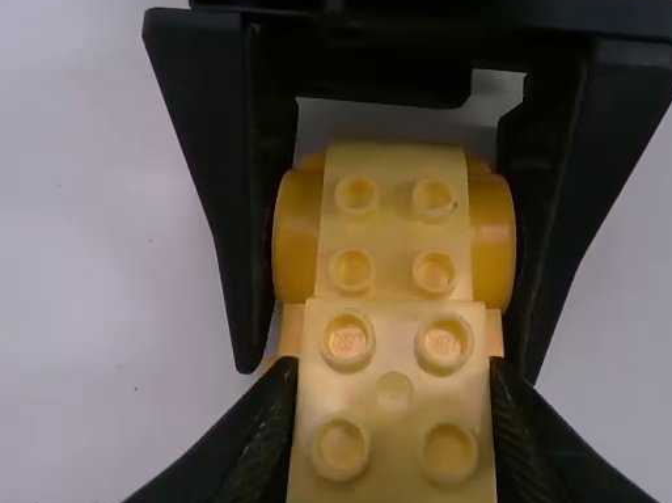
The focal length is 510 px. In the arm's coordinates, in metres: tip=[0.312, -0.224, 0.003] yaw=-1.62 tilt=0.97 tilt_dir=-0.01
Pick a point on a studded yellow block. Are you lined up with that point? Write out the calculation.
Studded yellow block: pixel (392, 418)
Going straight down, the gripper lands at: (389, 385)
Gap right in the image: about 0.000 m
Gap up in the image: about -0.006 m
Image right, in the arm's axes = (cos(yaw), sin(yaw)) = (cos(-1.62), sin(-1.62)) = (-0.049, -0.999)
Image up, in the arm's axes = (-sin(yaw), cos(yaw)) = (0.999, -0.049)
Move = gap right * image right + gap up * image up = 0.000 * (-0.049, -0.999) + (-0.006) * (0.999, -0.049) = (-0.006, 0.000) m
Goal = tip + move = (0.312, -0.224) + (-0.006, 0.000) = (0.306, -0.224) m
Length of the move = sqrt((-0.006)^2 + 0.000^2) = 0.006 m
Lined up (within 0.02 m)? 0.006 < 0.02, so yes
